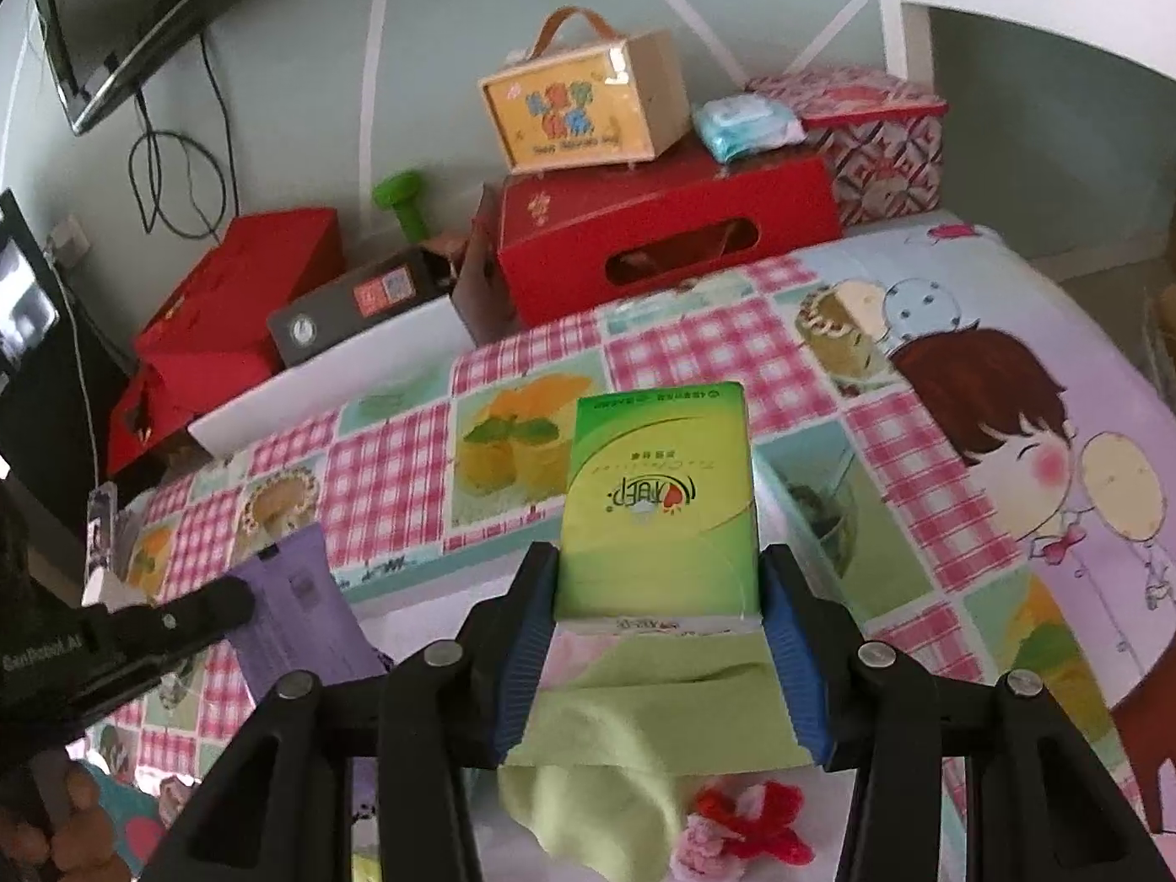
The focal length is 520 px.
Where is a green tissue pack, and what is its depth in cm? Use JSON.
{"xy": [660, 508], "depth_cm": 11.8}
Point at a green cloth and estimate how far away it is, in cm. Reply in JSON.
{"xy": [617, 751], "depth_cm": 16.0}
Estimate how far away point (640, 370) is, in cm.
34.8
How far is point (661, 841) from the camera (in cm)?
14.2
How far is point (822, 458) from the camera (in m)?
0.271
